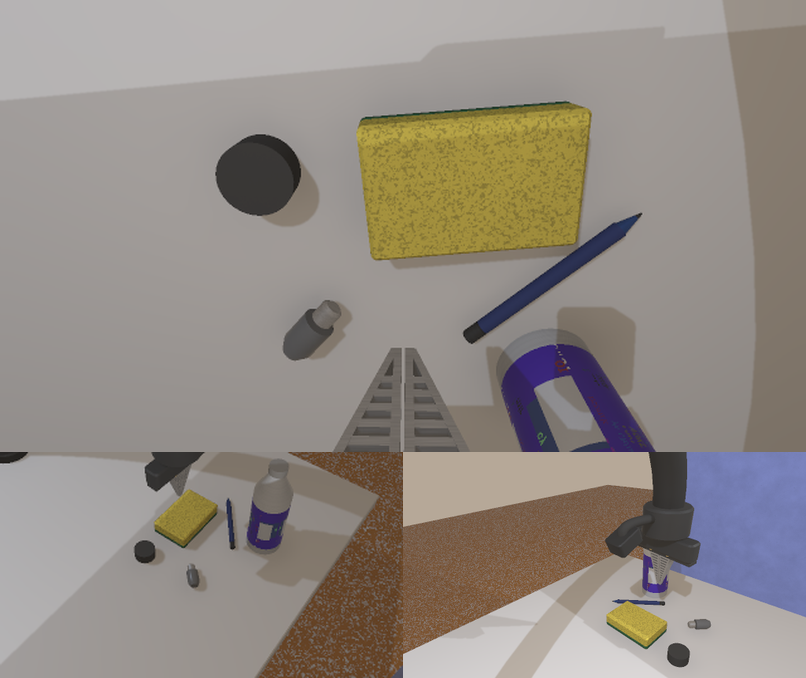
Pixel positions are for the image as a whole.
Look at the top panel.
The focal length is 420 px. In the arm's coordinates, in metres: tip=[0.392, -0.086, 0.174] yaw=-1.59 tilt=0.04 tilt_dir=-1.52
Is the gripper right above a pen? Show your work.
Pen: pixel (550, 278)
Spot straight below the gripper: (397, 228)
Offset right in the picture ≈ 0.089 m
Offset up in the picture ≈ -0.040 m
Picture right, in the arm's axes = (cos(yaw), sin(yaw)) = (cos(-1.59), sin(-1.59)) = (-0.019, -1.000)
Picture up, in the arm's axes = (-sin(yaw), cos(yaw)) = (1.000, -0.019)
Move = offset right * picture right + offset up * picture up = 0.089 * (-0.019, -1.000) + (-0.040) * (1.000, -0.019) = (-0.042, -0.088) m
Goal = tip + move = (0.392, -0.086) + (-0.042, -0.088) = (0.350, -0.174) m
Distance to move = sqrt((-0.042)^2 + (-0.088)^2) = 0.098 m
Lined up (within 0.02 m)? 0.098 >= 0.02, so no
